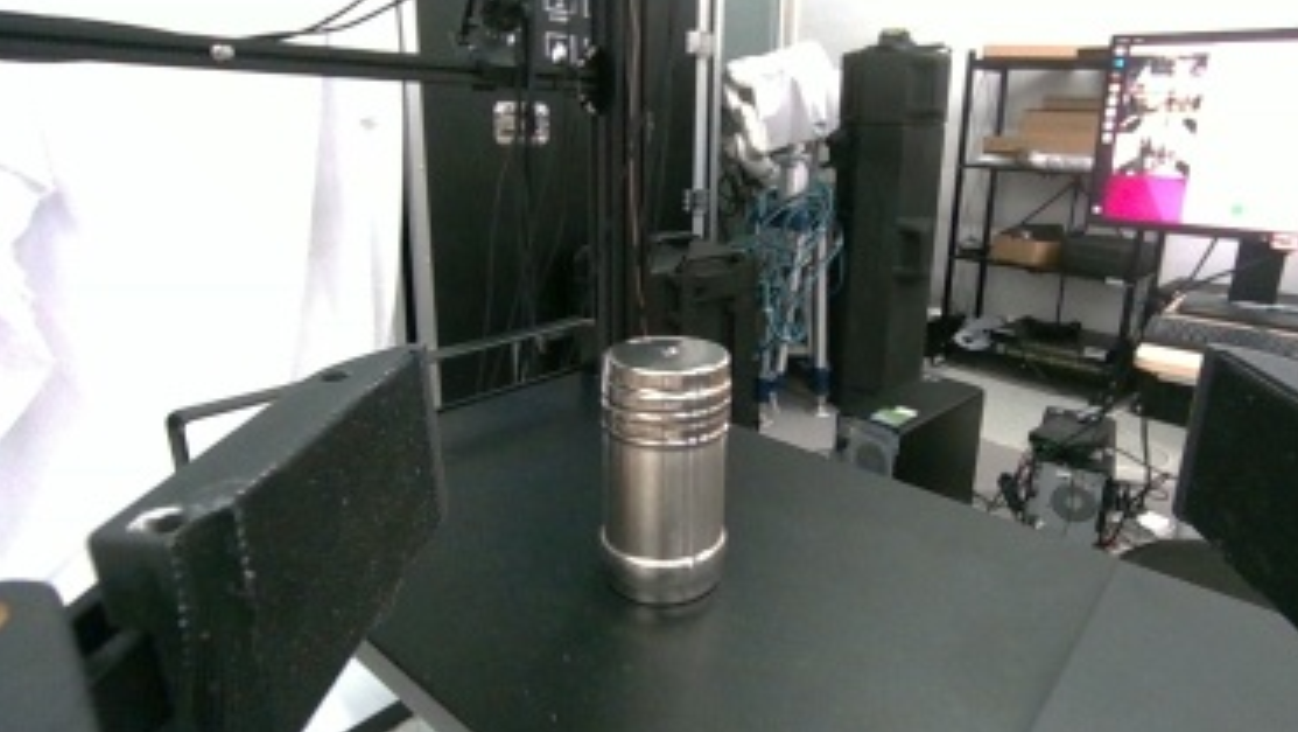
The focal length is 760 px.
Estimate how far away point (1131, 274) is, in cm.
262.9
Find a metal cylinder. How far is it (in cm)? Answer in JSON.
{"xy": [669, 387], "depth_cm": 22.5}
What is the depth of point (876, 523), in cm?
29.8
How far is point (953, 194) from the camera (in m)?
3.025
